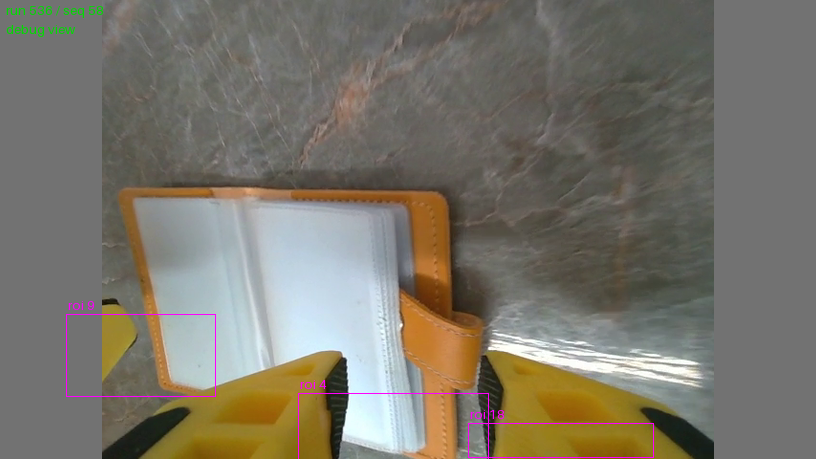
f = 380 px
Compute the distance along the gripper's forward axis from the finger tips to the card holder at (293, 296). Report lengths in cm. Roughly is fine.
approx. 4 cm
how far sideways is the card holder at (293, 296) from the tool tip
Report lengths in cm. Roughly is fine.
left 4 cm
